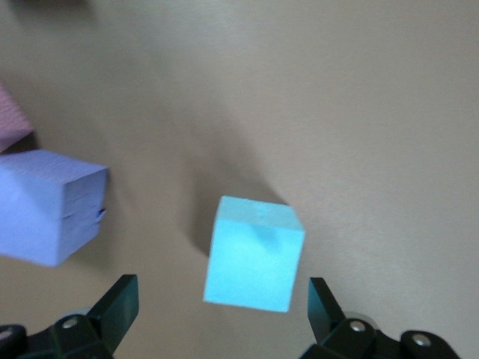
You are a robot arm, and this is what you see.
Operator: Say the move that gets the fingers lined up with the blue block at (258, 235).
Robot: Right 2.1 cm / up 2.5 cm.
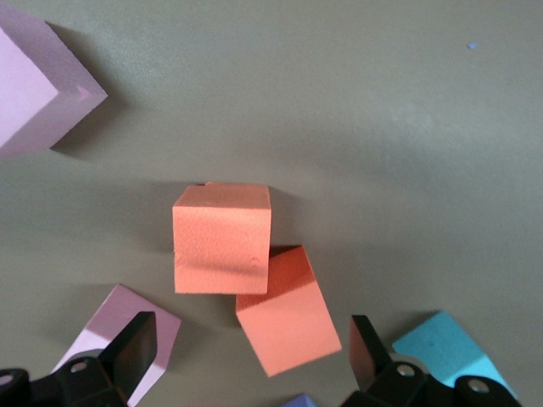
Operator: Say the move that gets the fingers lined up with the orange block at (221, 220).
Robot: Left 2.2 cm / up 5.1 cm.
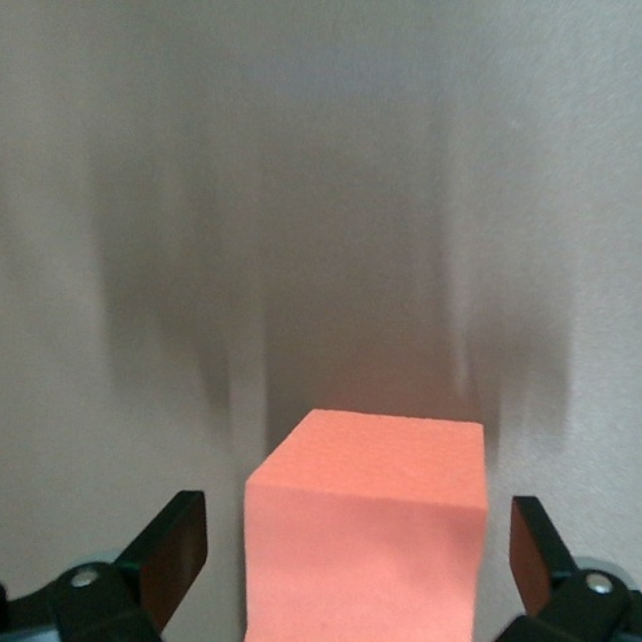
Operator: Say the move that gets the fingers lined up with the orange block.
Robot: Right 0.4 cm / up 2.5 cm.
